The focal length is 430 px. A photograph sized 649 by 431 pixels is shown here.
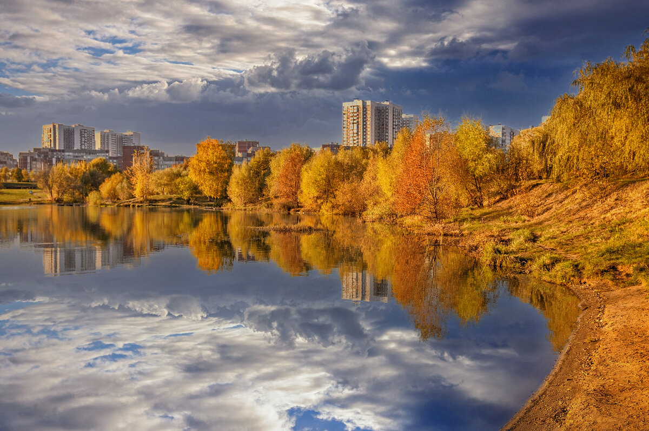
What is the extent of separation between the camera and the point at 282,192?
65312mm

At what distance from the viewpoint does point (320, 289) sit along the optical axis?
1614 centimetres

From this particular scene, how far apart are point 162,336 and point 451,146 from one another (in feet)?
103

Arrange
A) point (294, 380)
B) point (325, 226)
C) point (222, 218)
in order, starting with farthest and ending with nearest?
1. point (222, 218)
2. point (325, 226)
3. point (294, 380)

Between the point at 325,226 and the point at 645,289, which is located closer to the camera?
the point at 645,289

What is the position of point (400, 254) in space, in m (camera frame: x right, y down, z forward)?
(4.19, 2.17, 23.61)

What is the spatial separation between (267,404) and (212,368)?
1.97 m

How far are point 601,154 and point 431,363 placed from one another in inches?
698

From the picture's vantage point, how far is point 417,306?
534 inches

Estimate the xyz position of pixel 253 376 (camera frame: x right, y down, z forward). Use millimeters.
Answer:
(-1427, 3247, 8664)

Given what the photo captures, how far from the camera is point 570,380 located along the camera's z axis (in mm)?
7730

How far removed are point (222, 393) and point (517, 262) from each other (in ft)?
51.0

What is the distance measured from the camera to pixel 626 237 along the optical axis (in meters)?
17.2

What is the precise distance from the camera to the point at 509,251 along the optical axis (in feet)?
67.4

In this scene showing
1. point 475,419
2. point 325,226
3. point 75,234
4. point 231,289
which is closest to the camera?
point 475,419

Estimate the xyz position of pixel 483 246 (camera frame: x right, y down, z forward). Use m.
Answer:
(8.76, 1.70, 23.58)

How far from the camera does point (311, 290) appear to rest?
16.0 meters

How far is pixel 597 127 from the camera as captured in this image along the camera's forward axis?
818 inches

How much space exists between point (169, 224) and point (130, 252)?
18.3 m

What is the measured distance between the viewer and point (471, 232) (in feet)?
96.9

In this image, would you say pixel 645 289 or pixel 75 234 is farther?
pixel 75 234

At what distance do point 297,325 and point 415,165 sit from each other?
2261 centimetres

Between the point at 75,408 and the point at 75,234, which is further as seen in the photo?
the point at 75,234
